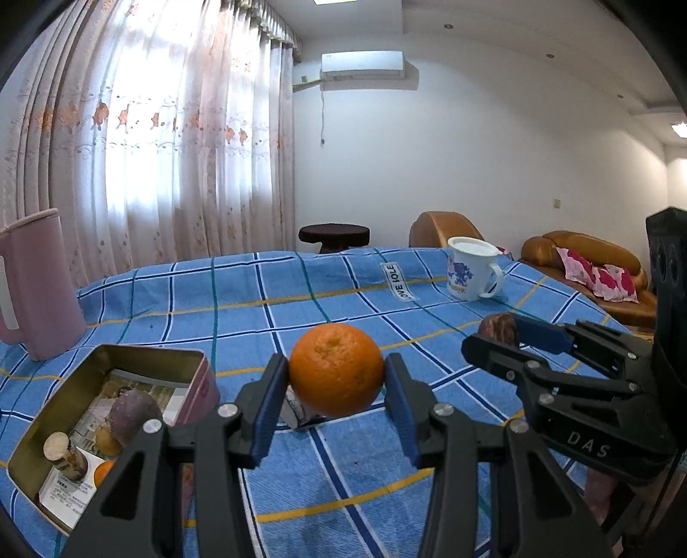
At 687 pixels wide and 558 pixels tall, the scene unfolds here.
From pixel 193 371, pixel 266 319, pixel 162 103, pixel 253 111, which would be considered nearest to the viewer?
pixel 193 371

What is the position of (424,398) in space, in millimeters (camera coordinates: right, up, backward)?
(31, -36, -83)

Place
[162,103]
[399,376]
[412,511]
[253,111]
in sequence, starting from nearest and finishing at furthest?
1. [399,376]
2. [412,511]
3. [162,103]
4. [253,111]

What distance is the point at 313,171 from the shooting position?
7.906ft

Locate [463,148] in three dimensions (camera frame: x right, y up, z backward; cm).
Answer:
(123.5, 140.2, -203.7)

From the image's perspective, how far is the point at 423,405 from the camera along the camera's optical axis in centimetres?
7.9

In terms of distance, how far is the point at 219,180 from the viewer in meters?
1.406

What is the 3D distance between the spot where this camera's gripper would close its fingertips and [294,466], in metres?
0.097

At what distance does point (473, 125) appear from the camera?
1918 millimetres

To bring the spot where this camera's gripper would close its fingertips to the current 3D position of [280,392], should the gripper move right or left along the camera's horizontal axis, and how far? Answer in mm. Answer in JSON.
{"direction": "left", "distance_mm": 22}

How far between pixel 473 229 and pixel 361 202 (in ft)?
4.482

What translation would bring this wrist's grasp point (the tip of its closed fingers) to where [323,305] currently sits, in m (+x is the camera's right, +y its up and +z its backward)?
(-0.018, 0.017, -0.268)

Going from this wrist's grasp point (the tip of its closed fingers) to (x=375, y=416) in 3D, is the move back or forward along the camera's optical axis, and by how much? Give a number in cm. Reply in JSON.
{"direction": "forward", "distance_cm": 7.4}

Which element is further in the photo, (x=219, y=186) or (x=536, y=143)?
(x=536, y=143)

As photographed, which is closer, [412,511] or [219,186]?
[412,511]

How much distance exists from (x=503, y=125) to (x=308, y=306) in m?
2.825

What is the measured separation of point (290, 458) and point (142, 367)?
0.180 metres

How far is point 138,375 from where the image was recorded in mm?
214

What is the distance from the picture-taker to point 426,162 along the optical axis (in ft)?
7.143

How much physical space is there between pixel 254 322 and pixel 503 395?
12.49 inches

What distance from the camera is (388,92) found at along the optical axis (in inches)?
77.09

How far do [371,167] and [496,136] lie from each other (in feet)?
4.465

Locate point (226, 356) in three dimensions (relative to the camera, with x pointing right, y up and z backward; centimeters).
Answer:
(-12.5, -7.1, -27.3)

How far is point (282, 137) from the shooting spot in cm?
206.1

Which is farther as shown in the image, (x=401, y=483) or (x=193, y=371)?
(x=193, y=371)

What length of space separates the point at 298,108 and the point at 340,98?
0.443m

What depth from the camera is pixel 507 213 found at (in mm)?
2163
